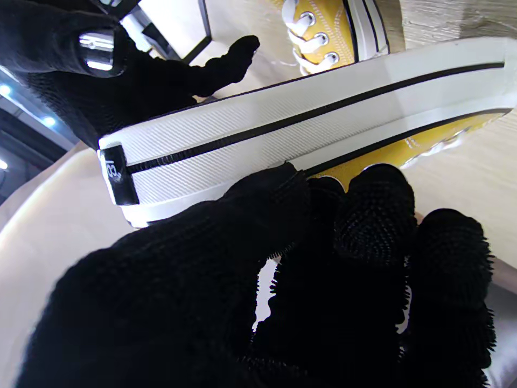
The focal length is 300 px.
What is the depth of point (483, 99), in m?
0.148
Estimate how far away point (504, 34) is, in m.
0.173
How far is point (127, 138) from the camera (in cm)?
11.3
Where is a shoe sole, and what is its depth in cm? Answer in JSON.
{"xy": [371, 93], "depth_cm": 13.1}
